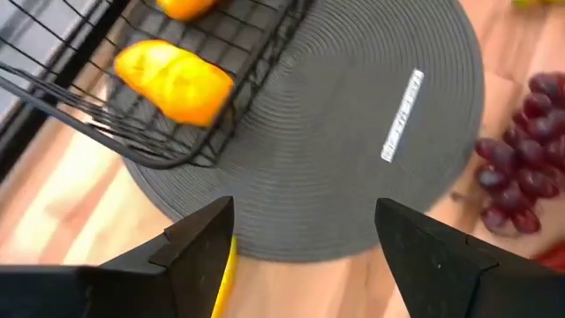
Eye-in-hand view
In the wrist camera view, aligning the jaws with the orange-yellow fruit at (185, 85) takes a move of 90 mm to the left and 35 mm up.
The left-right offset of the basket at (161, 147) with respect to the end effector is 126 mm to the left.
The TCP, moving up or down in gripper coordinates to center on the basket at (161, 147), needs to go 23 mm down.
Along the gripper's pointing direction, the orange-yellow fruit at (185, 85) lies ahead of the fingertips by 141 mm.
